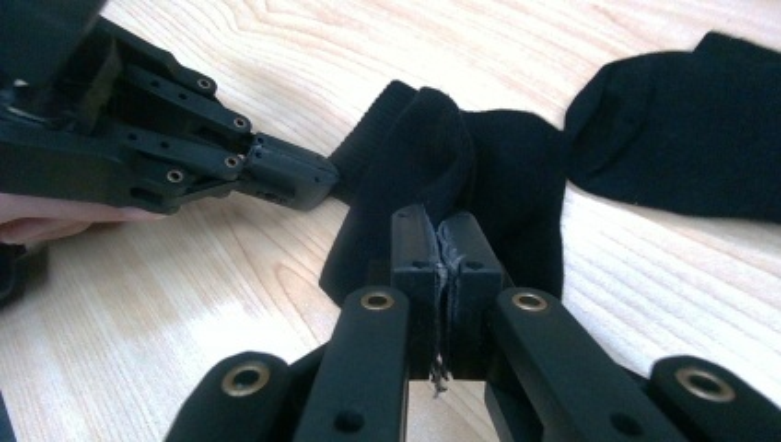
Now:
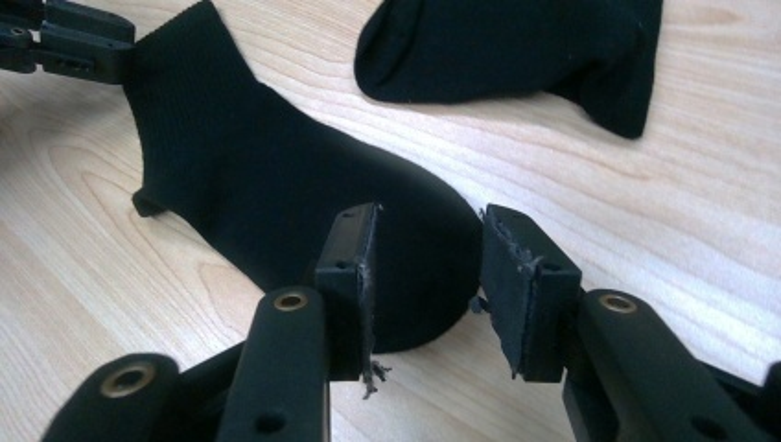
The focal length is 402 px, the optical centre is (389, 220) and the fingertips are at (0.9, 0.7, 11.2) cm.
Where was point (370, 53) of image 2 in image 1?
[586, 135]
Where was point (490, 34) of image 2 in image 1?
[747, 138]
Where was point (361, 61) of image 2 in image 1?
[571, 142]
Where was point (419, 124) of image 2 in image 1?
[642, 231]
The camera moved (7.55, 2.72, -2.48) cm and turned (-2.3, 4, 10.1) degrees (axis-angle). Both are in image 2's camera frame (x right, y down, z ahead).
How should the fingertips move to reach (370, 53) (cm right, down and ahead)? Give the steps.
Match in image 1: (586, 135)
Lens distortion: small
Corrected for the turn = (586, 135) rotated by (2.3, -4, -10.1) degrees = (536, 91)
Parallax in x = 536 − 370 = 166 px
Pixels from centre = 536 − 389 = 147 px
Depth = (focal length × move right − pixels from centre × move ahead) / parallax = (402 × 7.55 − 147 × (-2.48)) / 166 = (3035.1 − (-364.56)) / 166 = 3399.66 / 166 = 20.5 cm
Right of the camera = (x − centre x) × depth / focal length = (370 − 389) × 20.5 / 402 = -1.0 cm
Down from the camera = (y − centre y) × depth / focal length = (53 − 220) × 20.5 / 402 = -8.5 cm
Offset = (right, down, depth) − fingertips = (-1.0, -8.5, 20.5) − (0.9, 0.7, 11.2) = (-1.9, -9.2, 9.3) cm
Would the fingertips close on that exact spot? no
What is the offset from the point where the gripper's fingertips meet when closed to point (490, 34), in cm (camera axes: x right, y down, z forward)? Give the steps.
Match in image 1: (747, 138)
Lens distortion: small
Corrected for the turn = (747, 138) rotated by (2.3, -4, -10.1) degrees = (683, 69)
Parallax in x = 683 − 490 = 193 px
Pixels from centre = 683 − 389 = 294 px
Depth = (focal length × move right − pixels from centre × move ahead) / parallax = (402 × 7.55 − 294 × (-2.48)) / 193 = (3035.1 − (-729.12)) / 193 = 3764.22 / 193 = 19.5 cm
Right of the camera = (x − centre x) × depth / focal length = (490 − 389) × 19.5 / 402 = 4.9 cm
Down from the camera = (y − centre y) × depth / focal length = (34 − 220) × 19.5 / 402 = -9.0 cm
Offset = (right, down, depth) − fingertips = (4.9, -9.0, 19.5) − (0.9, 0.7, 11.2) = (4.0, -9.7, 8.3) cm
Would the fingertips close on that exact spot? no
